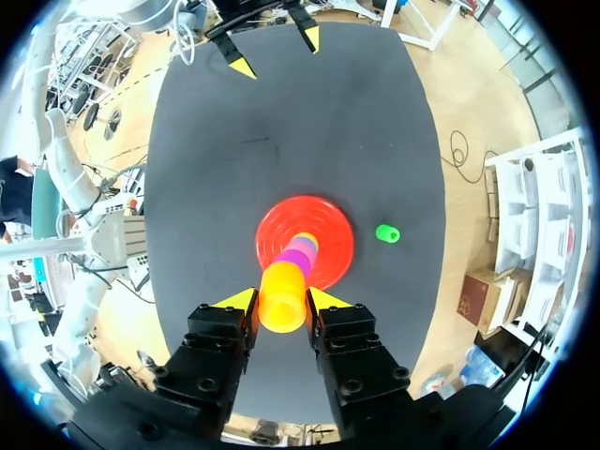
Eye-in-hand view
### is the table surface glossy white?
No, the table surface is dark grey.

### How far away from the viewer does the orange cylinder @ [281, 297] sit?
I'd say 10.0 cm.

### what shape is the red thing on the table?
It's round, like a plate or shallow dish.

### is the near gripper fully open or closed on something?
It's closed around a stack of colored pieces, with the orange one nearest the camera.

